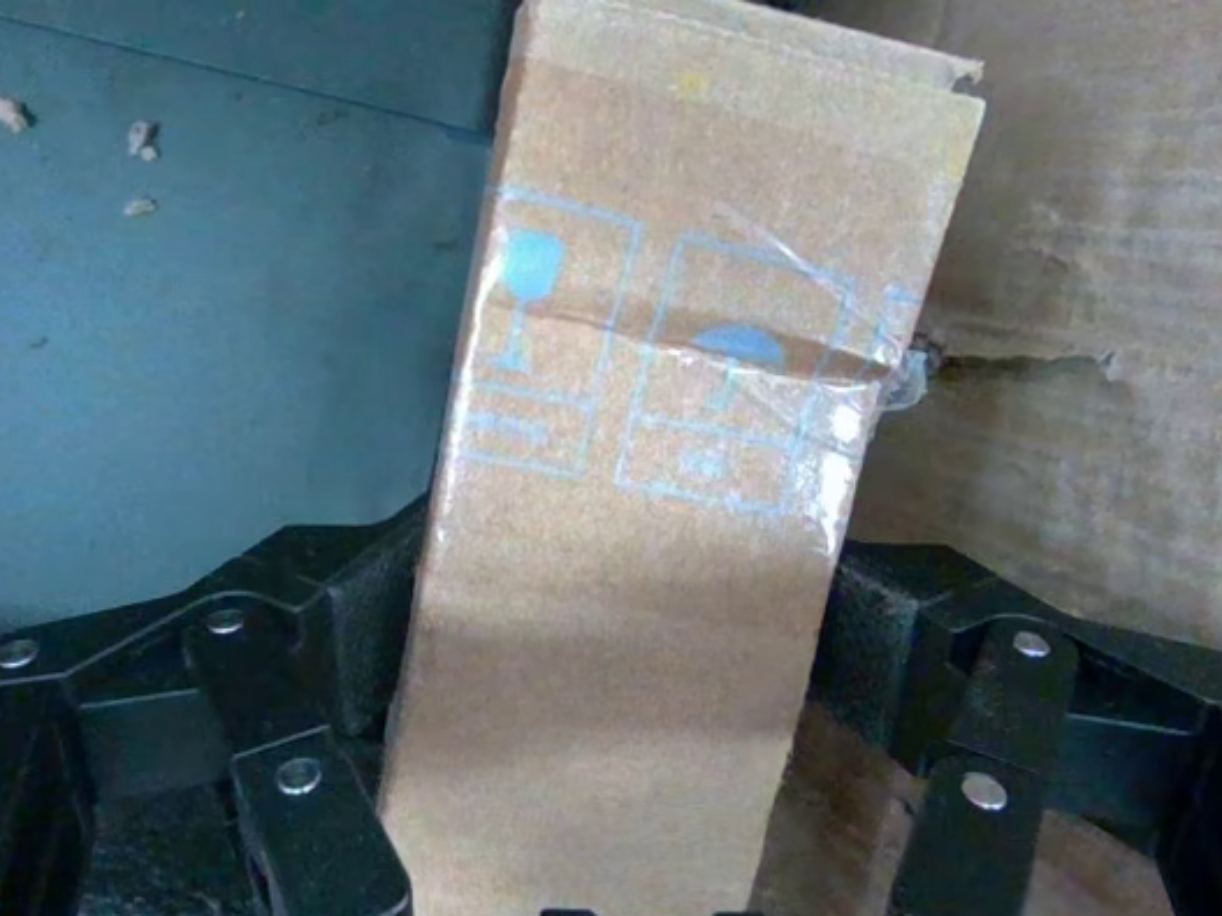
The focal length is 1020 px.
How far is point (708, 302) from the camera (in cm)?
11.9
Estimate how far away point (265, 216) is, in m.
0.269
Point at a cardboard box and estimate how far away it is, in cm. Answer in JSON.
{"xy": [731, 140], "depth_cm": 11.5}
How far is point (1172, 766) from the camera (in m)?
0.103
